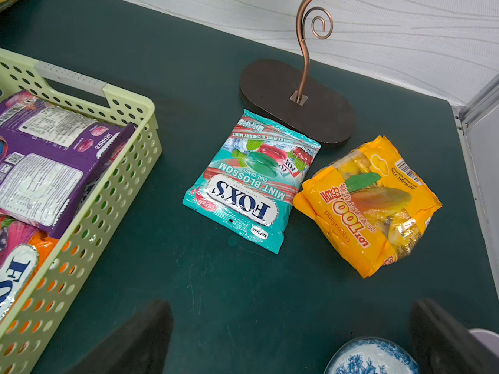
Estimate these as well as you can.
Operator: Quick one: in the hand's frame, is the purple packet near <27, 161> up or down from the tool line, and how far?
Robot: down: 0.9 inches
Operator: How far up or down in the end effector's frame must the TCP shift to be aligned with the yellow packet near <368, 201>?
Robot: down: 3.8 inches
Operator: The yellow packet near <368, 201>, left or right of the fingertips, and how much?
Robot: right: 4.2 inches
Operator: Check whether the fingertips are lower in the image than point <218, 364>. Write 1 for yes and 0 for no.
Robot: 0
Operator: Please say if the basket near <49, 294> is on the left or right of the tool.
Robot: left
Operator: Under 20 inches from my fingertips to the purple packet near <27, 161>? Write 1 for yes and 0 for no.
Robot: 1
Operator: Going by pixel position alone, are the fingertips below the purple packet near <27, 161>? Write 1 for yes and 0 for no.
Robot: 1
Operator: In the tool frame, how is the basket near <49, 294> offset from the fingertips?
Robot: left: 8.3 inches, down: 4.0 inches, forward: 3.5 inches
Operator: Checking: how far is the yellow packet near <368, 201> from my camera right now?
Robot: ~13.3 inches
